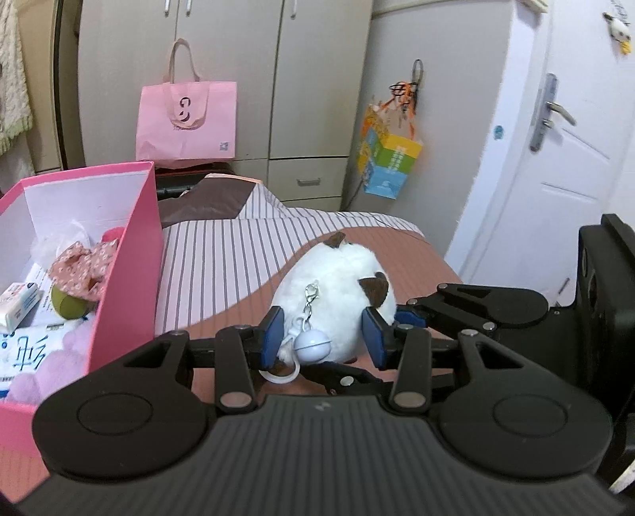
Operator: From the camera, how far is the surface at x=268, y=92 in mm?
Robot: 912 millimeters.
Operator: Could you check which is nearer to the camera, the surface at x=389, y=73 or the surface at x=345, y=146?
Robot: The surface at x=389, y=73.
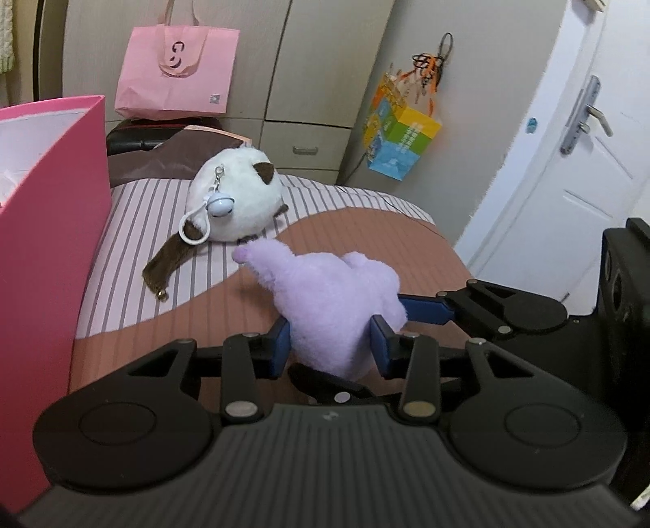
Operator: From the camera, how far is the surface at x=111, y=98 in mm?
Robot: 644 millimeters.
Operator: Could you check which is nearer to the camera, the surface at x=508, y=211 or the surface at x=451, y=357?
Robot: The surface at x=451, y=357.
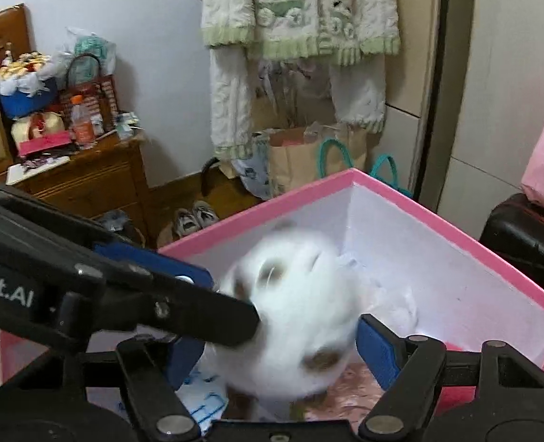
Operator: From the camera, how far is the surface at x=343, y=149 in mm?
Robot: 1052 millimeters.
Operator: Could you check which is nearer to the camera, the surface at x=188, y=186 or the surface at x=327, y=165?
Robot: The surface at x=327, y=165.
